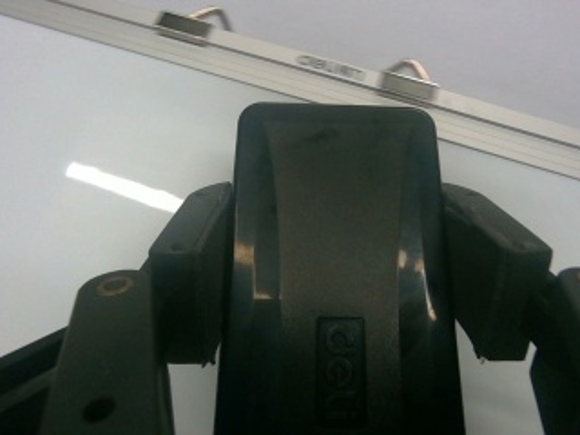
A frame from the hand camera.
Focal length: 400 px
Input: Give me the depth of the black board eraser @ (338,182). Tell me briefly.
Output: The depth of the black board eraser @ (338,182) is 90 millimetres.
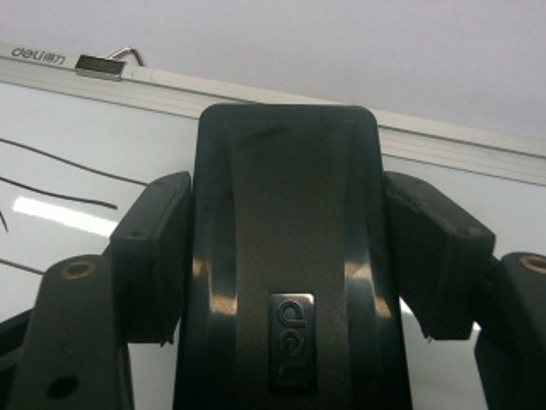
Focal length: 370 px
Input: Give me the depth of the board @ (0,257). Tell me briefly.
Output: The depth of the board @ (0,257) is 116 millimetres.
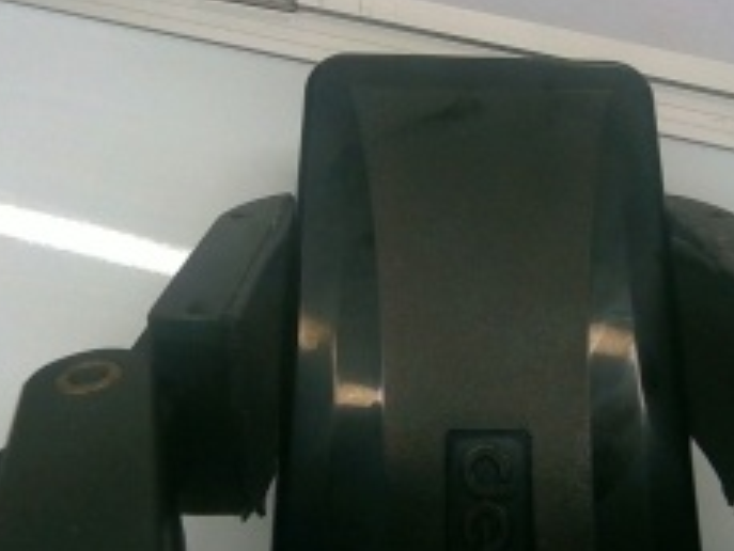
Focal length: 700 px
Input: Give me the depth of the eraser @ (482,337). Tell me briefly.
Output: The depth of the eraser @ (482,337) is 82 millimetres.
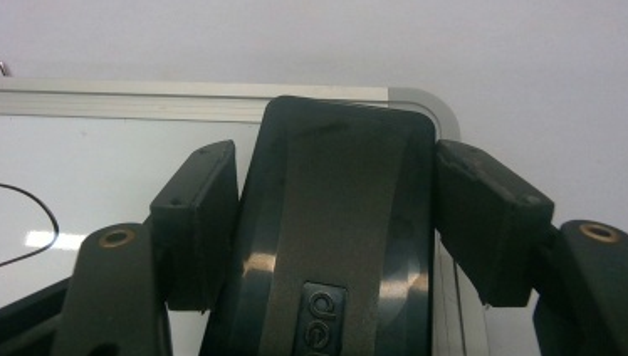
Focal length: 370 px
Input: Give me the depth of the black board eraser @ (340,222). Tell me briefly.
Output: The depth of the black board eraser @ (340,222) is 82 millimetres.
